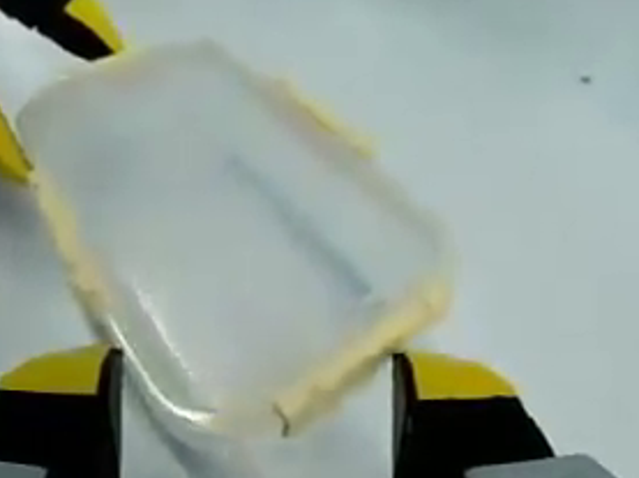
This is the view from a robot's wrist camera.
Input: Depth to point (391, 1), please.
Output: 43.5cm
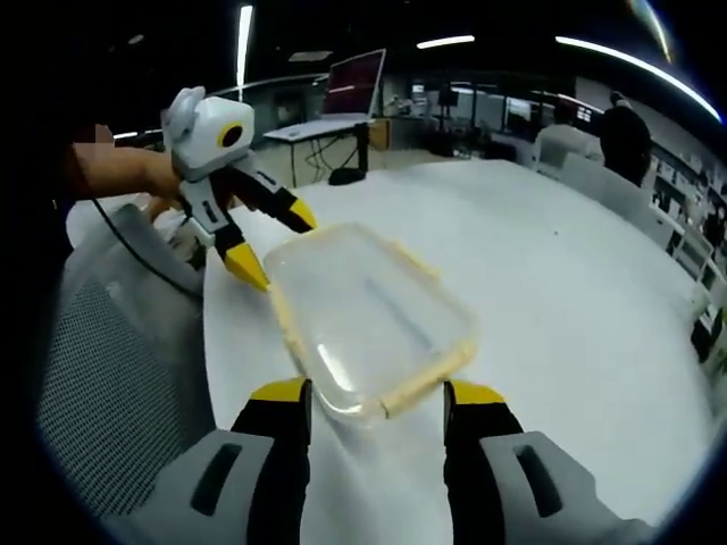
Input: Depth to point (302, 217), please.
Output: 23.1cm
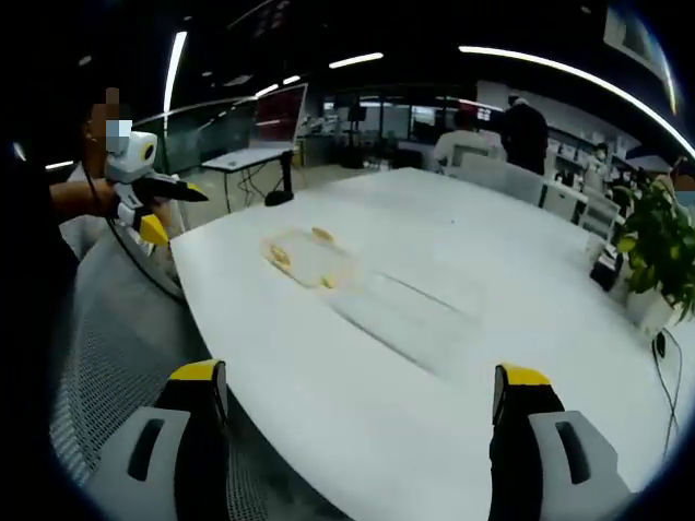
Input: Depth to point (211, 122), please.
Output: 390.3cm
